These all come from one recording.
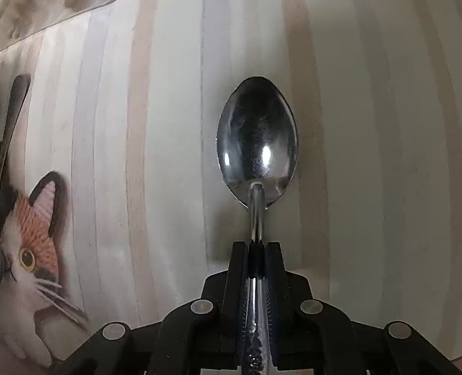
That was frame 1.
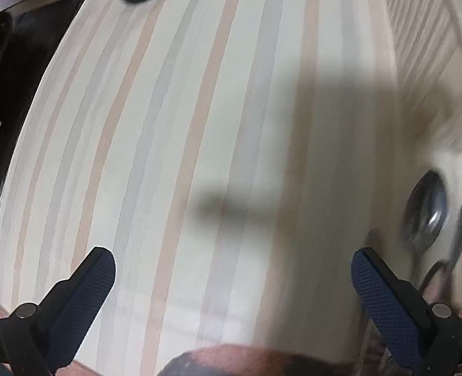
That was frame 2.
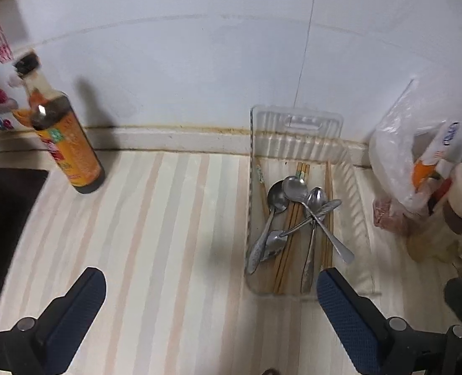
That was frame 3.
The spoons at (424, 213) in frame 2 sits 6.1 inches from the camera.
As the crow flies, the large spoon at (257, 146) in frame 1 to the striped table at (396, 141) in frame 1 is 2.5 inches.
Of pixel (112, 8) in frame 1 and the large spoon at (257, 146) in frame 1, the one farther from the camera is pixel (112, 8) in frame 1.
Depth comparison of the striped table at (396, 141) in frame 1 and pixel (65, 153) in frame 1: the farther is pixel (65, 153) in frame 1.
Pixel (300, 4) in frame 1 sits 4.6 inches from the camera.
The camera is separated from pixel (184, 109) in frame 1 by 4.8 inches.
